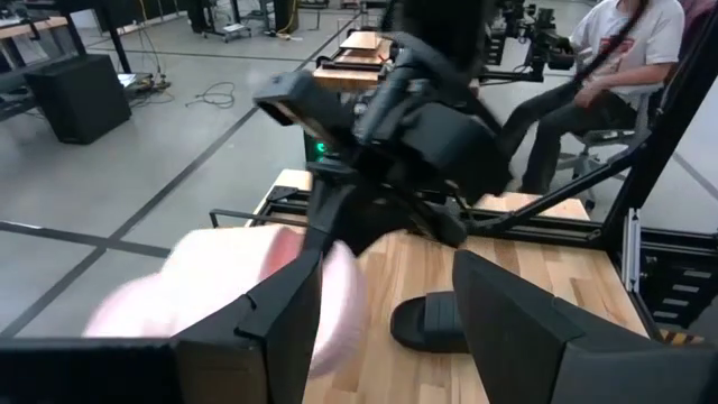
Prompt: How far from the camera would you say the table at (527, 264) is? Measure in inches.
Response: 28.7

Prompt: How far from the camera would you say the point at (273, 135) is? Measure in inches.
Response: 123.7

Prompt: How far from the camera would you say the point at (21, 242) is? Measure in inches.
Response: 80.4

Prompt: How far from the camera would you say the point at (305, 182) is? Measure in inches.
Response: 37.1

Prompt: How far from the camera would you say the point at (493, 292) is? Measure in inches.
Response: 3.2

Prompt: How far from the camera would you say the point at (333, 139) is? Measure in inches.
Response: 7.8

